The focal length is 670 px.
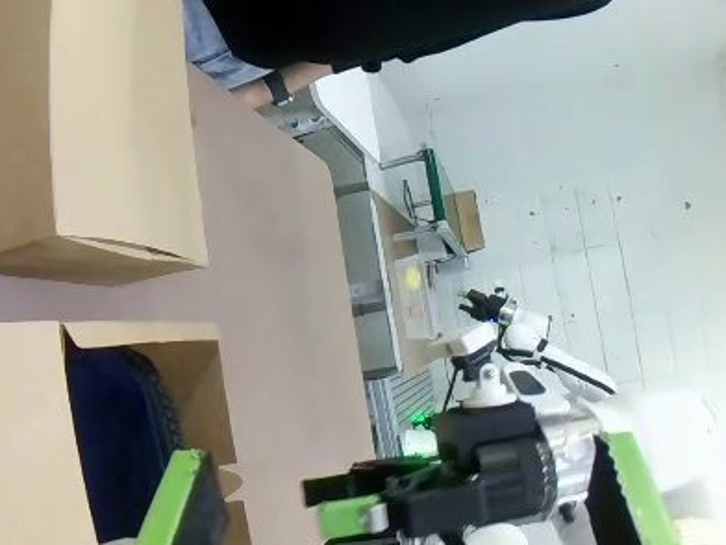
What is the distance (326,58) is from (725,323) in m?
2.85

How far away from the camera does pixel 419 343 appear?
85.10 inches

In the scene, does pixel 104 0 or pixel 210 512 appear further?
pixel 104 0

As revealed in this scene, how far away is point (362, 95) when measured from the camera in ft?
5.57

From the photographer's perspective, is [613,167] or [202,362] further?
[613,167]

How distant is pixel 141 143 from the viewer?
417 mm

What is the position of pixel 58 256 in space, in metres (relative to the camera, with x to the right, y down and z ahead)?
(-0.179, -0.009, 0.368)

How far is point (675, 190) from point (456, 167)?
1123 millimetres

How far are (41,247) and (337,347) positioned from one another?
0.75 m

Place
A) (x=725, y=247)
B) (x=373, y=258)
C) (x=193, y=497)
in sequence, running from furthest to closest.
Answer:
(x=725, y=247) > (x=373, y=258) > (x=193, y=497)

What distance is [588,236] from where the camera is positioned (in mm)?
3174

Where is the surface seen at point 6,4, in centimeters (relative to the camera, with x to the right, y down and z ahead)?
(-21.3, -15.8, 33.8)

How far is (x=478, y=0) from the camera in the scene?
29.24 inches

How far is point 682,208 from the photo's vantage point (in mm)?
3086

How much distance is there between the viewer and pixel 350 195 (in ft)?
6.61

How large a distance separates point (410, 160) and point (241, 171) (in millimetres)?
1406

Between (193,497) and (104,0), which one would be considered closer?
(193,497)

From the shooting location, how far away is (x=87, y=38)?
36.6cm

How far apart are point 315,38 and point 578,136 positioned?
8.893 feet

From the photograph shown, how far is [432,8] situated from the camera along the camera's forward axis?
0.75 m

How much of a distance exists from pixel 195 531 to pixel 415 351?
78.28 inches

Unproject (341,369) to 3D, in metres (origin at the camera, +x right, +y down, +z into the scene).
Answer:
(-0.034, 0.154, 1.058)

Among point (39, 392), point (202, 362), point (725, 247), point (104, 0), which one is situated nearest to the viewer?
point (39, 392)
